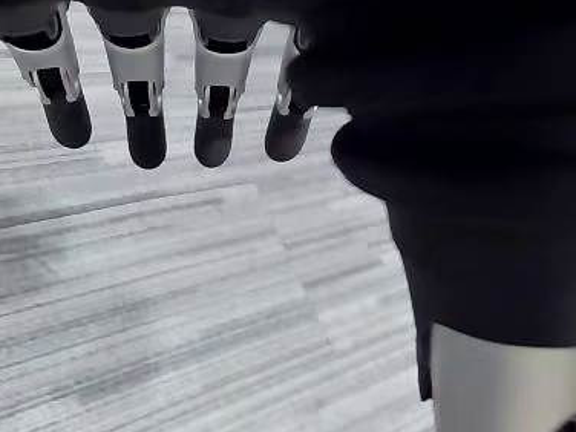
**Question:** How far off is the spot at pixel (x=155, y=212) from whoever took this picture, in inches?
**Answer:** 26.2 inches

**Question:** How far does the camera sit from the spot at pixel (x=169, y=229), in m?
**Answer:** 0.660 metres

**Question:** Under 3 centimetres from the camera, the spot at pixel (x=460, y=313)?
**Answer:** No

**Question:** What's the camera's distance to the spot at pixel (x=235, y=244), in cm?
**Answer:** 70.1 centimetres

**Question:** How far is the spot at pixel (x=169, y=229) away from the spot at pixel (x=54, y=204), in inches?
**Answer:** 6.3 inches

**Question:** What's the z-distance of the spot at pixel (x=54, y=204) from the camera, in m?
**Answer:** 0.598 metres

